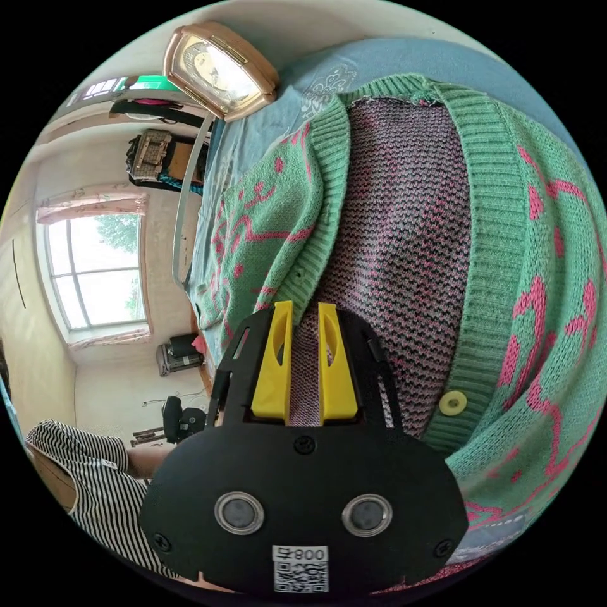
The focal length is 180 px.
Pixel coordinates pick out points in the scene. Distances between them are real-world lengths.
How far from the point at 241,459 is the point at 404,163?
203mm

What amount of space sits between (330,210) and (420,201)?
0.259ft

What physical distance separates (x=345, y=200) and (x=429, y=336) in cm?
13.9

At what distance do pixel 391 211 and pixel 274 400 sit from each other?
151 millimetres

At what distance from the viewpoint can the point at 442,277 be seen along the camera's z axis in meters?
0.099

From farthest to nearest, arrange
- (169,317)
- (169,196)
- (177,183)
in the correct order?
1. (169,317)
2. (169,196)
3. (177,183)

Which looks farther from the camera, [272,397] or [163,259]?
[163,259]

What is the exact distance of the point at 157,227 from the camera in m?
1.981

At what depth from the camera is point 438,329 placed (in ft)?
0.331

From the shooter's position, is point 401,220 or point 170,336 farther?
point 170,336

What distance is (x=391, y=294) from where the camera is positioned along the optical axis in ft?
0.410

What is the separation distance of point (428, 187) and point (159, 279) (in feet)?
11.736

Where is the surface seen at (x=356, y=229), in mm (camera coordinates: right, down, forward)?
(46, -69, 145)

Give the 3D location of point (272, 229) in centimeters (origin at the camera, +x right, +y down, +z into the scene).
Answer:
(-4.1, -9.9, 21.0)

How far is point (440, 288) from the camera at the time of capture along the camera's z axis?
3.96 inches

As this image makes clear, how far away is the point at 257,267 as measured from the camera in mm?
227

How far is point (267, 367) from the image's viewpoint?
0.074 metres

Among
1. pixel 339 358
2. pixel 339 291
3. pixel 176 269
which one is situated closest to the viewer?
pixel 339 358

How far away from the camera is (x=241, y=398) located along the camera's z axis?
0.201 feet

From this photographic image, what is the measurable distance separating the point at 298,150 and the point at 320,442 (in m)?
0.270

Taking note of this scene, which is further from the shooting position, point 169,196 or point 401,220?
point 169,196

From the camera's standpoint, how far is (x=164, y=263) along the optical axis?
2.386 meters

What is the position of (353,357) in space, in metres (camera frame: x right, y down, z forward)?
(0.023, 0.023, 0.079)
